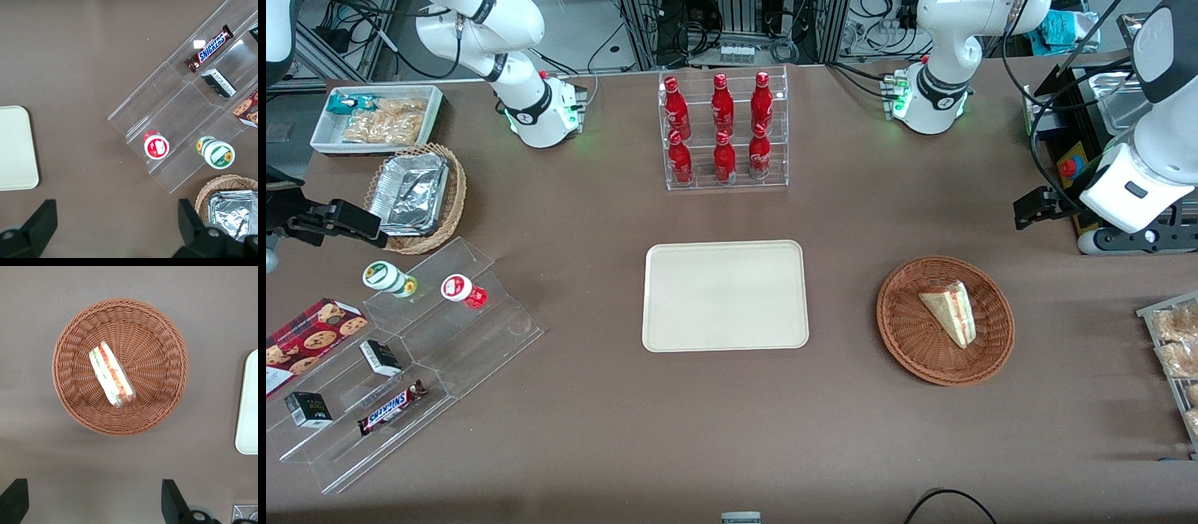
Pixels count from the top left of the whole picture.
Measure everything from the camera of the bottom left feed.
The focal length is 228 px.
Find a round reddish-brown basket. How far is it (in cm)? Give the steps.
Pixel: (159, 342)
Opposite edges: (51, 367), (188, 367)
Apparent size = 188 - 51 = 137 px
Actual size ≈ 29.1 cm
Depth = focal length × actual size / apparent size = 228 × 29.1 / 137 = 48.4 cm
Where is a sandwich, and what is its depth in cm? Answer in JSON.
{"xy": [111, 374], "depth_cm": 45.2}
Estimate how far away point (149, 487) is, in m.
0.625
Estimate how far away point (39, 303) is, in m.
0.508
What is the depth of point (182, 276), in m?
0.489
